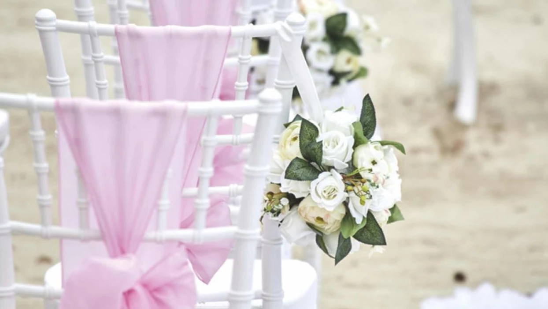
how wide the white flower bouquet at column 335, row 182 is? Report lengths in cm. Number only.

23

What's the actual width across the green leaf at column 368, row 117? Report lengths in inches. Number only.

1

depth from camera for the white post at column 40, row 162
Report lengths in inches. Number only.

65

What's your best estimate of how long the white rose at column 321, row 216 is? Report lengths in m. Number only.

0.07

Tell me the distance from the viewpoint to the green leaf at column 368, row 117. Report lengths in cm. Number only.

186

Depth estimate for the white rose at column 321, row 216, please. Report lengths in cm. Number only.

183

